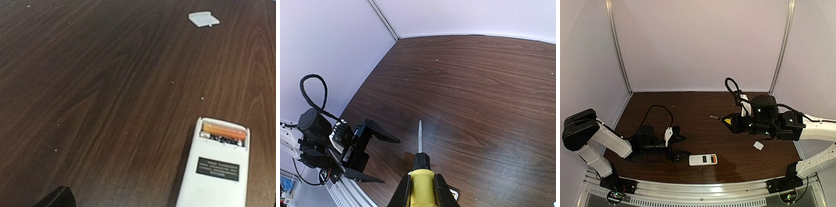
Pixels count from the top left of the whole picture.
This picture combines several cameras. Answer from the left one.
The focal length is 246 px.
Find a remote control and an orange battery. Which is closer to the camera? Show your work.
Remote control: at (212, 198), depth ≈ 17.3 cm
Orange battery: at (224, 132), depth ≈ 23.0 cm
Depths: 17.3 < 23.0
Closer: remote control
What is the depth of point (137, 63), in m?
0.32
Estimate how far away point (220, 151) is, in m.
0.21
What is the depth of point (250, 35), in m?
0.42
